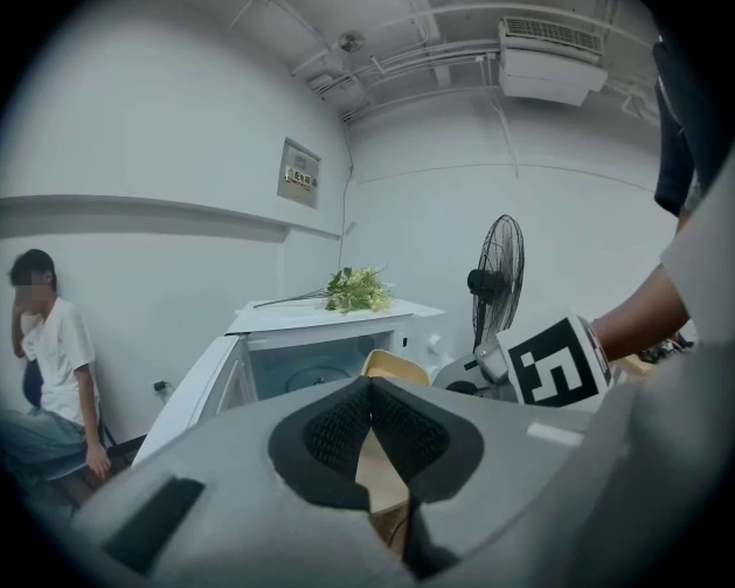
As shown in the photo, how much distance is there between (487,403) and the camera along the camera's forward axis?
0.210ft

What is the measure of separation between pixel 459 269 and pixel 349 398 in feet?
5.308

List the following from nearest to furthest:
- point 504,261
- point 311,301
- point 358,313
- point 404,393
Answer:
point 404,393 < point 358,313 < point 311,301 < point 504,261

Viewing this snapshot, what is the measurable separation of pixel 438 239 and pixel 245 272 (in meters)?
1.644

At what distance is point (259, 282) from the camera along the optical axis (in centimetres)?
128.4

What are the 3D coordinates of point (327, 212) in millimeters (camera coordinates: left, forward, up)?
(417, 1725, 857)

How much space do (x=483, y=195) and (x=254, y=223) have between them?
1.939 m

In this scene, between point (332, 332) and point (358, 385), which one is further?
point (332, 332)

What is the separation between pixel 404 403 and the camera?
7.5 cm

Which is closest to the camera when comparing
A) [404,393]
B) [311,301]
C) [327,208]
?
[404,393]

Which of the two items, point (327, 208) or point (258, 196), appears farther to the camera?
point (327, 208)

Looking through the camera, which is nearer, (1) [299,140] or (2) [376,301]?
(2) [376,301]

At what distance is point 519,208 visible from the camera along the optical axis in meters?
1.148

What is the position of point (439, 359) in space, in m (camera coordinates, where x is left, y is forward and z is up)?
(-0.177, 0.399, -0.161)

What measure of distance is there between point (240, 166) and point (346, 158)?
1394mm

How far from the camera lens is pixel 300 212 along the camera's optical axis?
142.9cm

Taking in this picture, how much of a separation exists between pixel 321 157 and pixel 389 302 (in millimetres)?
1894

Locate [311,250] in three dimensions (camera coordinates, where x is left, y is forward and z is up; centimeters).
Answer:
(55.0, 165.9, 42.4)

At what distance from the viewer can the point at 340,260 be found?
2035 mm

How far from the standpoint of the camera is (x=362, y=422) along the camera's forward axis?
0.305 feet

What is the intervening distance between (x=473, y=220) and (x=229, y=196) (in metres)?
1.893

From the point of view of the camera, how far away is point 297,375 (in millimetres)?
454

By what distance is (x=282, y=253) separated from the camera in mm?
1433
